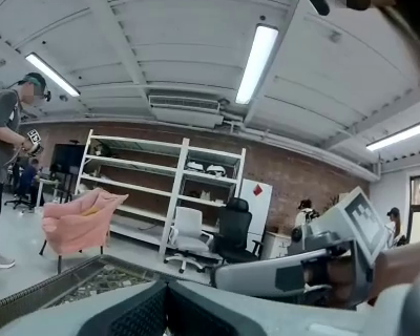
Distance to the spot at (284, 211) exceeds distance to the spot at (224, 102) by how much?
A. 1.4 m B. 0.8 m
B
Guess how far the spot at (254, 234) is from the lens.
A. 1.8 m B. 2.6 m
B
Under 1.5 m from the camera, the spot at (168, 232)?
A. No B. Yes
A
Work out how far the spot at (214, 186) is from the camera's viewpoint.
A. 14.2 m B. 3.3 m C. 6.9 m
B
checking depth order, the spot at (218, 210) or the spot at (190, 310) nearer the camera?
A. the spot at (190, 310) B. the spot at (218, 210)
A
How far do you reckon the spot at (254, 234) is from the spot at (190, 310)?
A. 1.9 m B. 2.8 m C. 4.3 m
B
